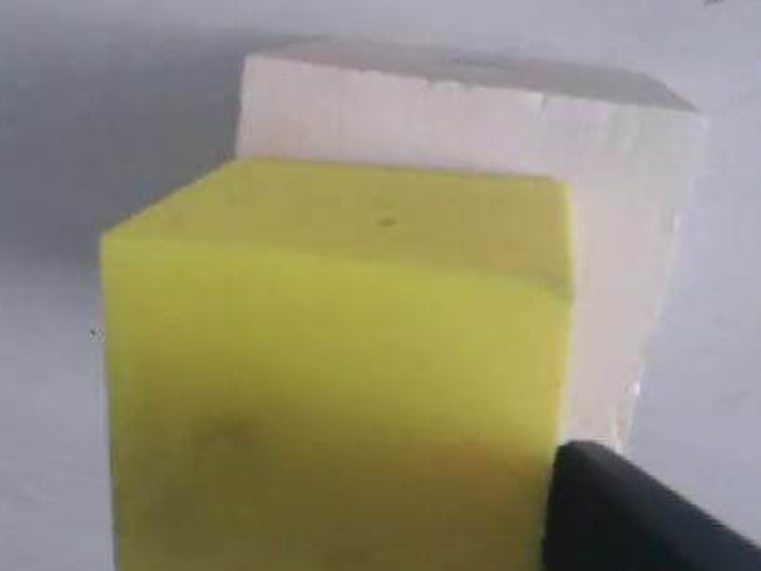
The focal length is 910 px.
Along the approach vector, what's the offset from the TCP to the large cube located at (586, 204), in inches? 2.0
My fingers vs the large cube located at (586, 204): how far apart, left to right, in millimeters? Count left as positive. -58
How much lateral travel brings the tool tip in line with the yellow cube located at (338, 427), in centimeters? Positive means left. -1.0
